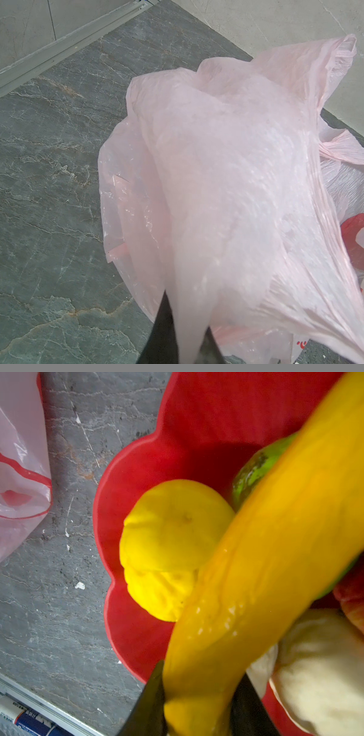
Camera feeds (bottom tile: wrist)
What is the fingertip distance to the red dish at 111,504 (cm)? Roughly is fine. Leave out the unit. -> 10
